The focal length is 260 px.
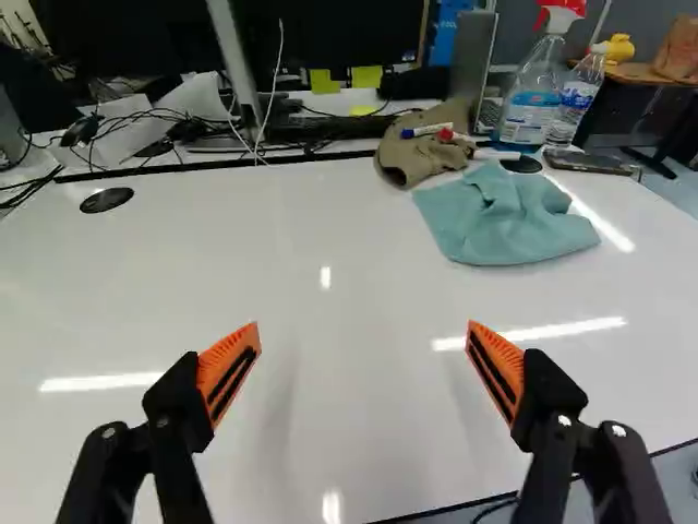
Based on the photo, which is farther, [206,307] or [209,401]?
[206,307]

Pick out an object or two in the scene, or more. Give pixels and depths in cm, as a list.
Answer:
- white table (273, 284): 33.0 cm
- green towel (504, 218): 36.4 cm
- tan cloth (422, 153): 54.2 cm
- spray bottle (536, 82): 51.5 cm

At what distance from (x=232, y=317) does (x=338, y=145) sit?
50.1 centimetres

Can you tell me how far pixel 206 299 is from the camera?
314 millimetres

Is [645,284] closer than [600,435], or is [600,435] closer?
[600,435]

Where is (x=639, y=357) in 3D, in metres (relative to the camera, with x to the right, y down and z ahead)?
(0.281, 0.086, 0.252)

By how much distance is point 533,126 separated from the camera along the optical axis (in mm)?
550

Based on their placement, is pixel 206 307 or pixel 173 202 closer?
pixel 206 307

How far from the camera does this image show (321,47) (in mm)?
567

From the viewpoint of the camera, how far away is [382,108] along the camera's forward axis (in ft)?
2.71

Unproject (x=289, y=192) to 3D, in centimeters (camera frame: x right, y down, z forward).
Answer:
(-13.0, -15.0, 49.4)

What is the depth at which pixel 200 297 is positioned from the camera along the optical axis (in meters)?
0.32

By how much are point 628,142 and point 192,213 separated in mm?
3278

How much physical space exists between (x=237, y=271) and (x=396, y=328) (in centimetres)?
22.2

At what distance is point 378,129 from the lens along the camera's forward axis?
661mm

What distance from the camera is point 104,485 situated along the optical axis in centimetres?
8.3

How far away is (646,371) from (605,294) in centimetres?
9.9

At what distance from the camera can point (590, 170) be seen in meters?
0.53
